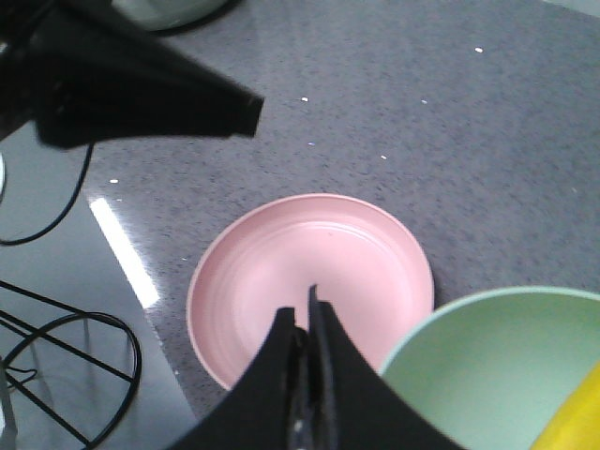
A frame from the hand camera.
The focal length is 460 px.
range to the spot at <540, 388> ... 29 cm
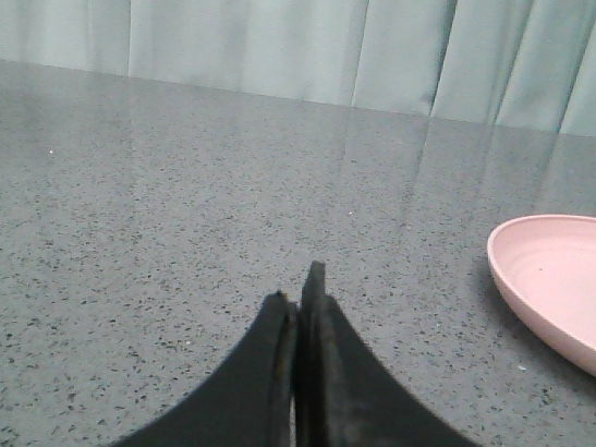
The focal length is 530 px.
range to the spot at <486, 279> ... 33 cm
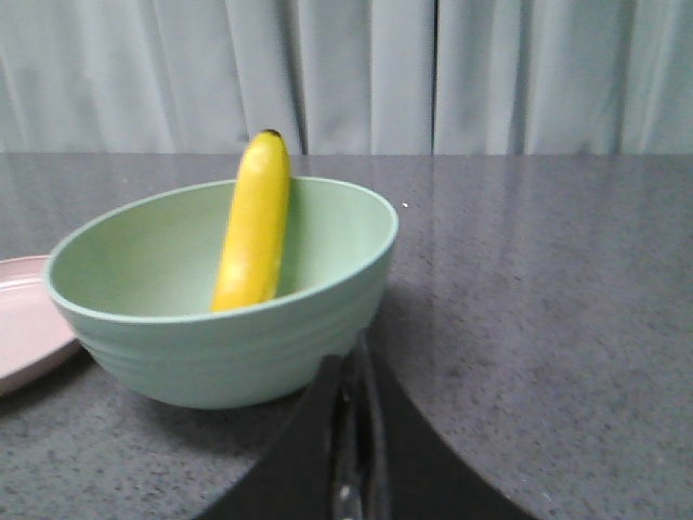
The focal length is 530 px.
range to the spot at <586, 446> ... 27 cm
